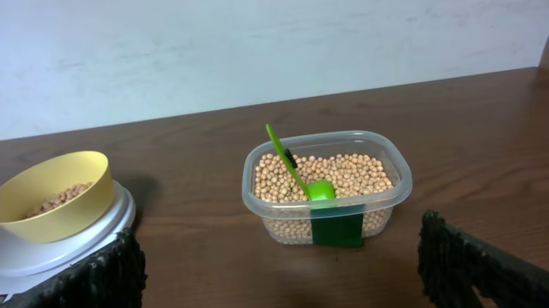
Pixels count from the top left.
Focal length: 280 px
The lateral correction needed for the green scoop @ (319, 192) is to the right.
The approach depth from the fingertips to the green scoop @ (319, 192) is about 16.0 centimetres.
